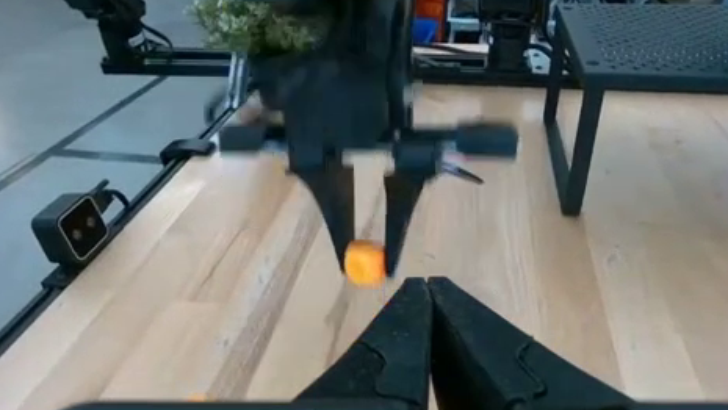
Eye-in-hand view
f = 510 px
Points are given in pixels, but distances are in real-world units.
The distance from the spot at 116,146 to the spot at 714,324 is 8 feet.
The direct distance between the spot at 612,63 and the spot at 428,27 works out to 7 feet.
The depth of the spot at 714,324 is 1 foot.
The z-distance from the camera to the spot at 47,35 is 13 feet.
